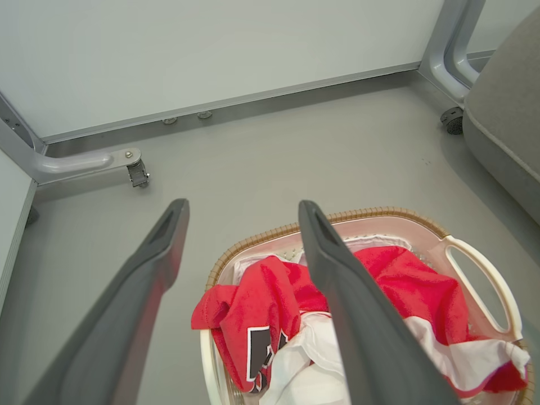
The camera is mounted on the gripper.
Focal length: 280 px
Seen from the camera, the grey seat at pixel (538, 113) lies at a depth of 42 cm.
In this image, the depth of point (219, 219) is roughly 53 cm.
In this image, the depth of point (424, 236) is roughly 36 cm.
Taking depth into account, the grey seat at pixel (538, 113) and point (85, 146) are 88 cm apart.
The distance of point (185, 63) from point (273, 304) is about 49 cm.
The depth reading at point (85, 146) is 64 cm.
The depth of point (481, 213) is 54 cm.
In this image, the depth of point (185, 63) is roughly 52 cm.
